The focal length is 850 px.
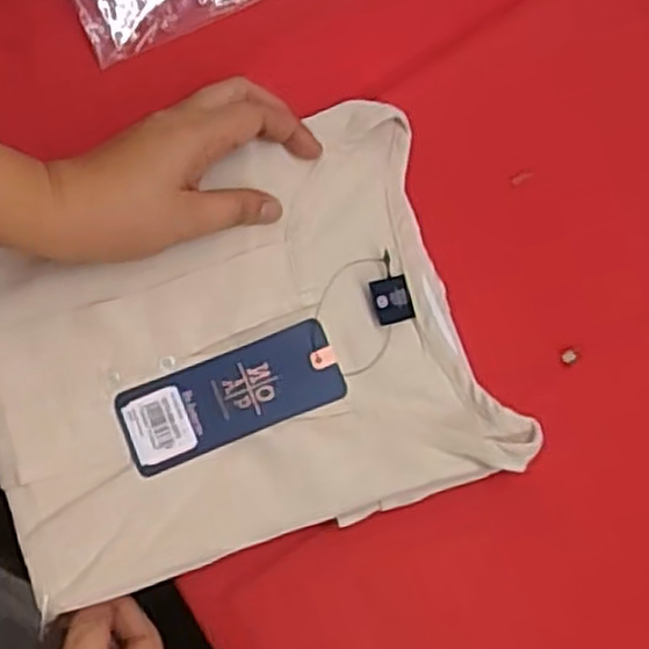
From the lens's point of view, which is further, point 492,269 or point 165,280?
point 492,269

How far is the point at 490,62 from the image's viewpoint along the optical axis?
1.716 feet

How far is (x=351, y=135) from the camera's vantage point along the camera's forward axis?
1.611 ft

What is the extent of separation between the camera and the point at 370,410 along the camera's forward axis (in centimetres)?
47.5

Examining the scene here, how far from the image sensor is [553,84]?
1.721ft

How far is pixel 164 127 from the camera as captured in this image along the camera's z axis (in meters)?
0.43

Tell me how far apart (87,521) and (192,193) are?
183 mm

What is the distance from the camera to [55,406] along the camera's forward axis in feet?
1.49

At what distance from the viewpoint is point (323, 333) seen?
477 mm

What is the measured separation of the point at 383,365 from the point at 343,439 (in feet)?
0.15

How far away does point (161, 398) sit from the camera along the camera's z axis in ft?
1.52

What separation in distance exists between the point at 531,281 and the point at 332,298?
0.394 feet

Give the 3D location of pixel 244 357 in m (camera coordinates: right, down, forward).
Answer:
(-0.044, 0.018, 0.470)

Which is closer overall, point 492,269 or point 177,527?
point 177,527

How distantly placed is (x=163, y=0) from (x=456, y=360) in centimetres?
28.2

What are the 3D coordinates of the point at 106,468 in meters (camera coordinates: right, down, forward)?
(-0.117, 0.077, 0.455)

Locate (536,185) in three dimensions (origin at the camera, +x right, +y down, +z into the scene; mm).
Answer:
(124, -83, 519)

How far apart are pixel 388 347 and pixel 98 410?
16.2cm

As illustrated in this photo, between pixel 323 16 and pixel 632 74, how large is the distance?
18.8 centimetres

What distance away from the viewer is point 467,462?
1.555 ft
